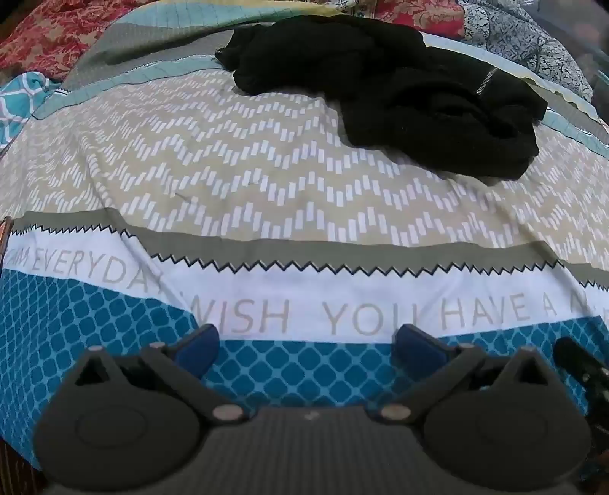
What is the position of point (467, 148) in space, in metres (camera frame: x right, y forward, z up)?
(0.125, 0.190, 0.092)

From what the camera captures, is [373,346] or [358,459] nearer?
[358,459]

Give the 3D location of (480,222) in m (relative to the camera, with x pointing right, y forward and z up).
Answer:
(0.118, 0.173, 0.029)

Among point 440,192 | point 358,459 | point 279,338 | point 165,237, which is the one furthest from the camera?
point 440,192

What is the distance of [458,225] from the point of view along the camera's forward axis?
6.73 inches

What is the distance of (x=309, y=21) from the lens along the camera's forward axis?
234 mm

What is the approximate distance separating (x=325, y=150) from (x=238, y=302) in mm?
133

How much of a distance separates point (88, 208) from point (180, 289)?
11.1 cm

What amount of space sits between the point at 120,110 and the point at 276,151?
0.218m

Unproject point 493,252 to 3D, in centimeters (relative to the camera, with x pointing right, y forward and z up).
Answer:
(11.9, 16.0, 0.7)

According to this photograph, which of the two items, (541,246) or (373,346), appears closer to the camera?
(373,346)

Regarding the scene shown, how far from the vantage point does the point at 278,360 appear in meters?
0.125

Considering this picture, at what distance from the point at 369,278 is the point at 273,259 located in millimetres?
53

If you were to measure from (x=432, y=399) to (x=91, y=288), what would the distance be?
17.5cm

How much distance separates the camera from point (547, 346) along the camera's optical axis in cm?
12.2

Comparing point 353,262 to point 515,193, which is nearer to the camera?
point 353,262

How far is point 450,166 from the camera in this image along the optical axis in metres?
0.196

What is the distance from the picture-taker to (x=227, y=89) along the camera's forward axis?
25.7cm

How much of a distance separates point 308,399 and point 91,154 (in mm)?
268

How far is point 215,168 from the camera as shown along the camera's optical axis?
7.37 inches

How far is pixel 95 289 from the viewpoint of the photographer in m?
0.130

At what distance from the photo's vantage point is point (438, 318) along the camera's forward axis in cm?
13.6

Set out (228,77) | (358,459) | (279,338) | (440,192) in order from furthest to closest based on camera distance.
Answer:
(228,77)
(440,192)
(279,338)
(358,459)
